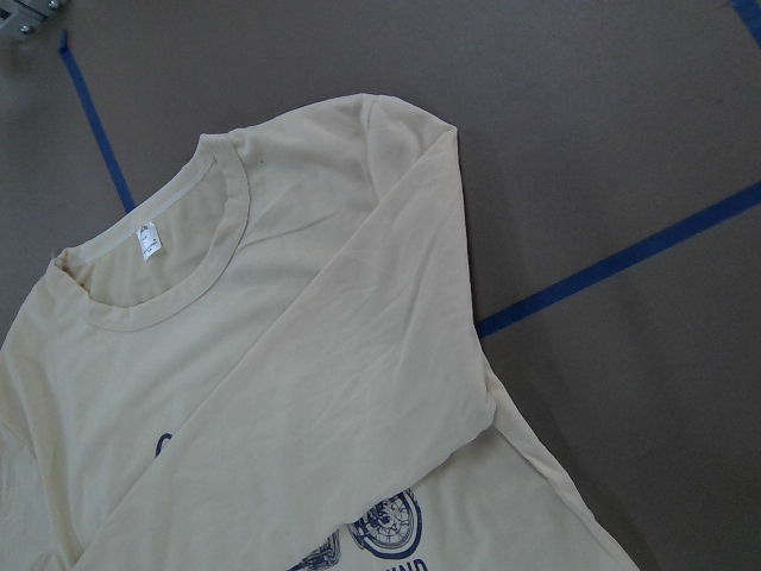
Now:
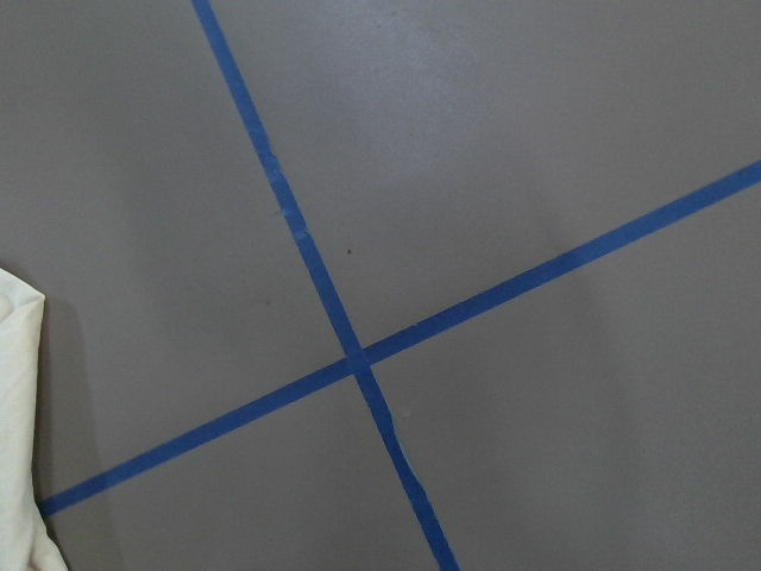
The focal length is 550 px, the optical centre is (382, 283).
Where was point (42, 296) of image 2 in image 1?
[454, 128]
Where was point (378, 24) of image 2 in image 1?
out of view
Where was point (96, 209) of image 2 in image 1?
[504, 34]
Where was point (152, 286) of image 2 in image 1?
[576, 102]
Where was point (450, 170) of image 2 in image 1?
out of view
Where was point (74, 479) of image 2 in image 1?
[502, 303]
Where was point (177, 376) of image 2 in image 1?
[614, 190]
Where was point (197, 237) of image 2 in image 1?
[627, 44]
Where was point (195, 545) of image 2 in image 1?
[648, 359]
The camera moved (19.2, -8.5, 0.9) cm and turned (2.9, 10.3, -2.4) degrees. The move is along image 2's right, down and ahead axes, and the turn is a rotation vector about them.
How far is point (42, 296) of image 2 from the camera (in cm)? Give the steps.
Match in image 1: (454, 128)
Lens distortion: small
Corrected for the turn = (454, 128) rotated by (-2.9, -10.3, 2.4) degrees = (360, 160)
Disparity in x = 360 - 42 = 318 px
Pixels from centre = 360 - 382 = -22 px
Depth = (focal length × move right - pixels from centre × move ahead) / disparity = (550 × 19.2 - (-22) × 0.9) / 318 = (10560 - (-19.8)) / 318 = 10579.8 / 318 = 33.3 cm
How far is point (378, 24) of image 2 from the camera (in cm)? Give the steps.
Match in image 1: out of view, so can't triangulate
Depth by eye ≈ 31.6 cm
